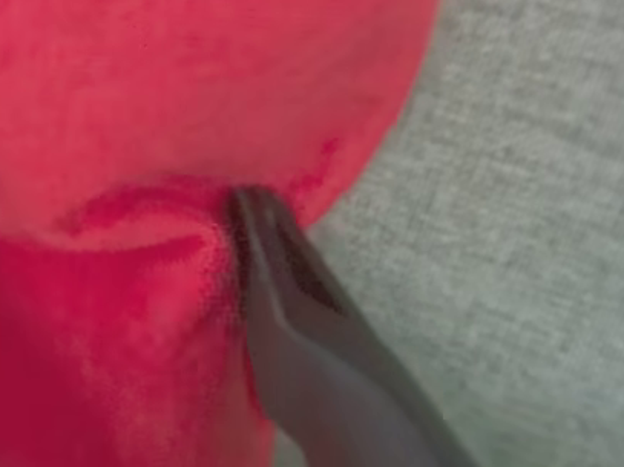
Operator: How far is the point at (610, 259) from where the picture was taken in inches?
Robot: 4.0 inches
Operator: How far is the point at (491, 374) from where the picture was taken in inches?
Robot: 4.1 inches
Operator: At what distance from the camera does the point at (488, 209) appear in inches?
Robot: 4.0 inches
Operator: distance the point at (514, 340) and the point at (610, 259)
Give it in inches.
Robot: 0.6 inches
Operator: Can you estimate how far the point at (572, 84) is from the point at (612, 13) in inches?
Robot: 0.3 inches
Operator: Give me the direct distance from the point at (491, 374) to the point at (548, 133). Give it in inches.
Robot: 1.2 inches
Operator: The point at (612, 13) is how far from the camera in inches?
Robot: 3.7 inches
